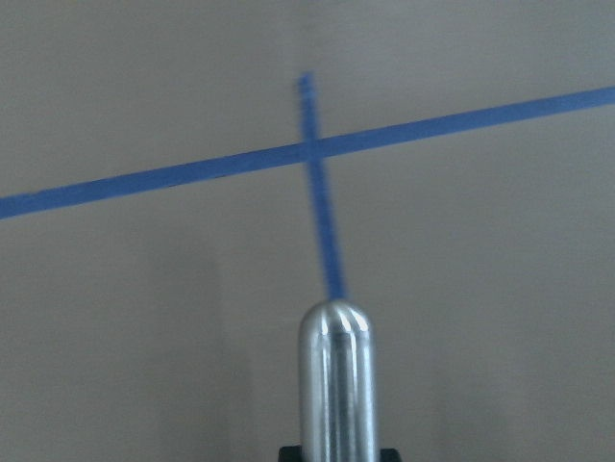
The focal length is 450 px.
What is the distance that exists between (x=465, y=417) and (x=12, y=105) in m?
0.25

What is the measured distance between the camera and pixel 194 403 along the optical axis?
0.644 ft

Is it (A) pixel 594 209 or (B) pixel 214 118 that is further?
(A) pixel 594 209

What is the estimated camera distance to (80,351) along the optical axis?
195 mm

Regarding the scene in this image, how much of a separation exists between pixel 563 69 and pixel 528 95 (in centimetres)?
2.6

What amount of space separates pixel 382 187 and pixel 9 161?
171 mm

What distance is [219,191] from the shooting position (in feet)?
0.67

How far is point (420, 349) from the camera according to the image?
0.21 metres

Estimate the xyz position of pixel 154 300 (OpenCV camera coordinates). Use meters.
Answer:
(-0.068, 0.030, 0.199)

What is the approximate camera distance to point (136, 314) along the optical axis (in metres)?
0.20

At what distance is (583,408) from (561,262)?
0.07 meters

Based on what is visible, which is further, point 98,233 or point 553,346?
point 553,346

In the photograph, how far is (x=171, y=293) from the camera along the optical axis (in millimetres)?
200

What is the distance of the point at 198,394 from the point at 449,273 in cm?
12.9

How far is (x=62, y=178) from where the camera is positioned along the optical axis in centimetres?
20.0

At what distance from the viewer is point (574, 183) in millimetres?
229

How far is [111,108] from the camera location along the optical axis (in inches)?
8.04

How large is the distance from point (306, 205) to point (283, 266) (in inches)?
1.19

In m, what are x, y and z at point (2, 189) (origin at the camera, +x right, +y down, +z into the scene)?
(-0.135, -0.020, 0.197)

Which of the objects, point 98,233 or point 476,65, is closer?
point 98,233

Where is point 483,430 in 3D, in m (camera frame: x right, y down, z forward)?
(0.083, 0.093, 0.211)
